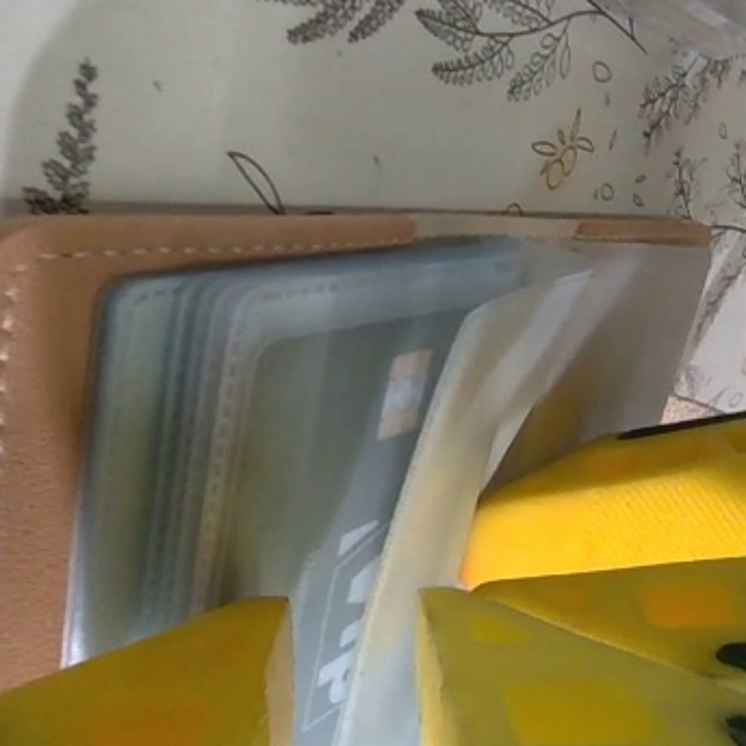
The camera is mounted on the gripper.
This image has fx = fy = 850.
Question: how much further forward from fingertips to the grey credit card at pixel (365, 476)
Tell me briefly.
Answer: The grey credit card at pixel (365, 476): 2.3 centimeters.

